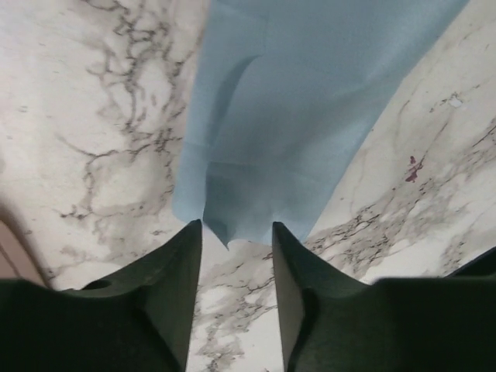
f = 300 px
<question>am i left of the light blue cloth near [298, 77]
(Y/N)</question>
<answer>Y</answer>
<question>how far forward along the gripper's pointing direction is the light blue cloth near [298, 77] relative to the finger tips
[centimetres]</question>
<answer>2.3 cm</answer>
